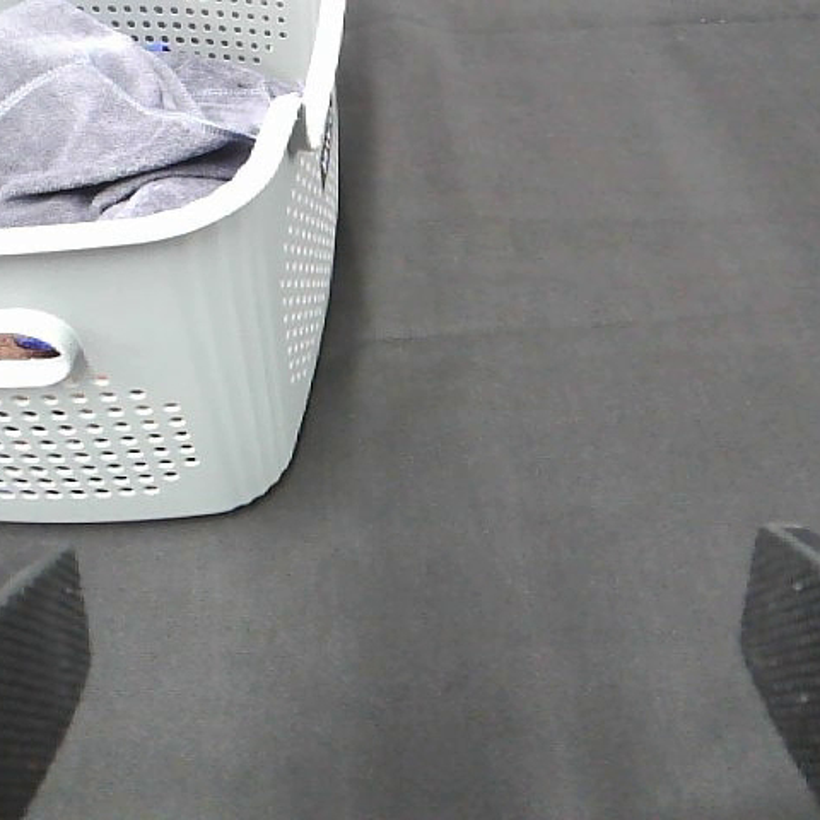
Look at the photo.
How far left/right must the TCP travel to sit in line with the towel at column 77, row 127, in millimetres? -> Left: 166 mm.
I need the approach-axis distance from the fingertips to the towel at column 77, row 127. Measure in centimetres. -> Approx. 35.6 cm.
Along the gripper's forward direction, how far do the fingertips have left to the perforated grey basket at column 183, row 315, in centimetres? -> Approx. 16.9 cm.
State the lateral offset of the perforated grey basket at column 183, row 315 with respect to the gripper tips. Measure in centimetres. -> Left: 7.3 cm.
